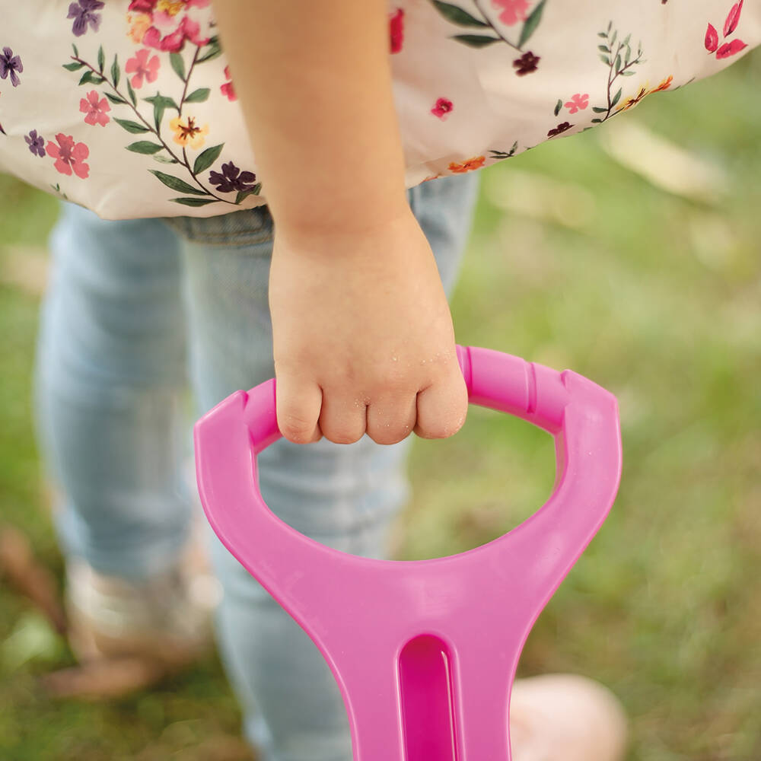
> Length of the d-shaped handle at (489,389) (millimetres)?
131
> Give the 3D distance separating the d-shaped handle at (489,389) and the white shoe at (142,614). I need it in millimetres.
305
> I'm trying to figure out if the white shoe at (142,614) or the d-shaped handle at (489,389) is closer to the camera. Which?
d-shaped handle
